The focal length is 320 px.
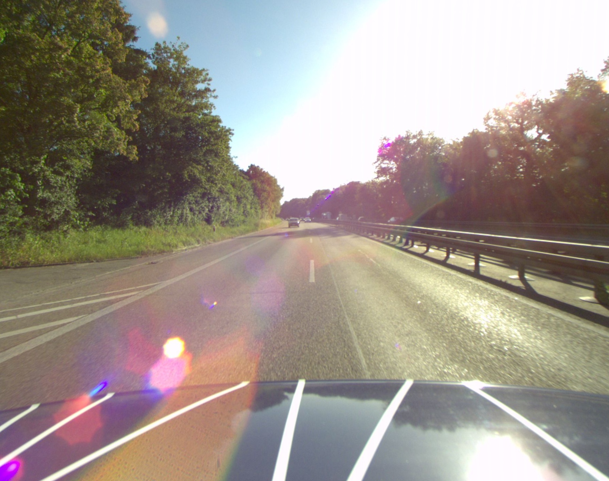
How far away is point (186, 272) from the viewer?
421 inches

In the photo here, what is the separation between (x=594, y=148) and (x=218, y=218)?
3277cm

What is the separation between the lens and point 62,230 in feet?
45.1

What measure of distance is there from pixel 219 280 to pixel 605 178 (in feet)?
91.2

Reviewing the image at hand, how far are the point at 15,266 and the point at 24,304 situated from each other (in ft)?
13.6

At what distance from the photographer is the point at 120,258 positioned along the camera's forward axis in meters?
13.3

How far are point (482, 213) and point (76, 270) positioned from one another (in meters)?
40.8

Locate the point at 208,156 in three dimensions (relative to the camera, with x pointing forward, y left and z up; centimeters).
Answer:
(2441, 755, 659)

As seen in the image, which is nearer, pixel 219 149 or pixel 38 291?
pixel 38 291

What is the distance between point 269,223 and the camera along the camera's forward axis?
5428cm

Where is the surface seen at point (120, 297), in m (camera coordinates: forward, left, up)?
(7.54, 4.34, -1.31)

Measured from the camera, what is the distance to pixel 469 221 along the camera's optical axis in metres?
38.8

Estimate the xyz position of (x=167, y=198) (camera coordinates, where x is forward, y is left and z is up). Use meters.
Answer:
(21.61, 9.42, 2.90)

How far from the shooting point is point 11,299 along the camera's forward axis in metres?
7.50

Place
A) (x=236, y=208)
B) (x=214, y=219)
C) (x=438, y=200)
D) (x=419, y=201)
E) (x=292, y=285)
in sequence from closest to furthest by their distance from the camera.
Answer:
(x=292, y=285) < (x=214, y=219) < (x=236, y=208) < (x=438, y=200) < (x=419, y=201)

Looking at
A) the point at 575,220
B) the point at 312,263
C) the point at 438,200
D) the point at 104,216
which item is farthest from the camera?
the point at 438,200

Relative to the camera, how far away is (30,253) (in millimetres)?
11065

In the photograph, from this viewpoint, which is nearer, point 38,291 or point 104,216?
point 38,291

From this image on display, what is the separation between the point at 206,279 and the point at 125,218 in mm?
10799

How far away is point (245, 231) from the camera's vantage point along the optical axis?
32.3m

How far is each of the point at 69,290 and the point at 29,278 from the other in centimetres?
198

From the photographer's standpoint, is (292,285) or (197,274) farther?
(197,274)

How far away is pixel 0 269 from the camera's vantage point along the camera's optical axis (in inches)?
390
